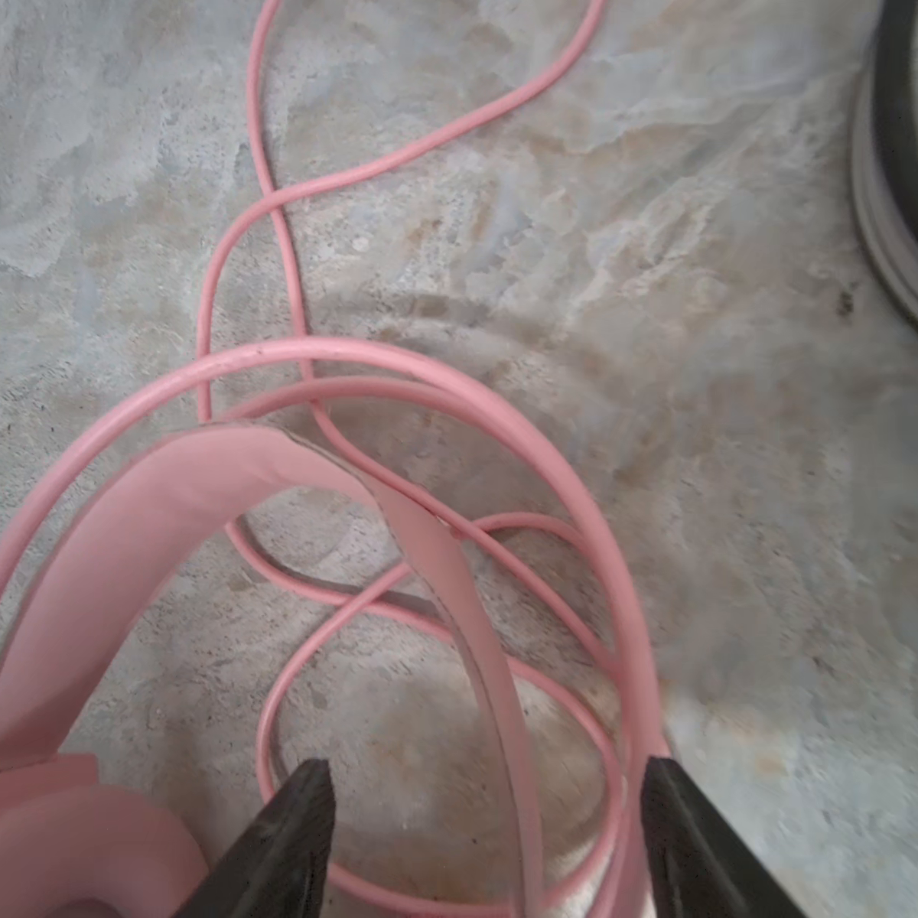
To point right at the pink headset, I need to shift 0.102 meters to the left and 0.027 meters down.
